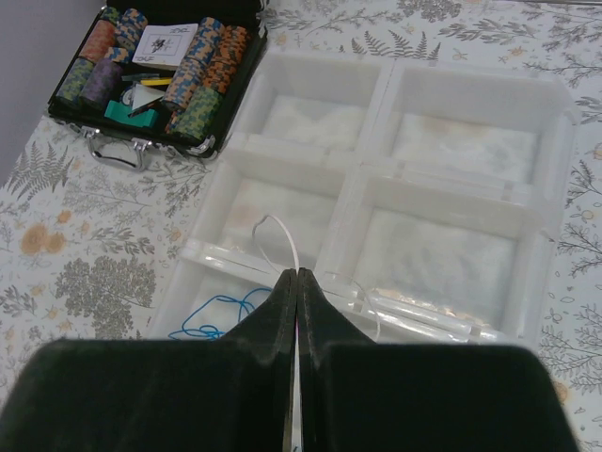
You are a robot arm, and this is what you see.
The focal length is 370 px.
Point column 435, row 124 sits four hundred fifteen millimetres from the camera.
Taking depth into account, point column 565, row 95 and point column 362, row 404 are four hundred six millimetres apart.
The camera sees point column 362, row 404 at a depth of thirty-one millimetres.
The z-distance from the camera to point column 565, row 95 is three hundred thirty-two millimetres.
From the camera's viewpoint, the farther of point column 397, row 309 and point column 505, row 128 is point column 505, row 128.
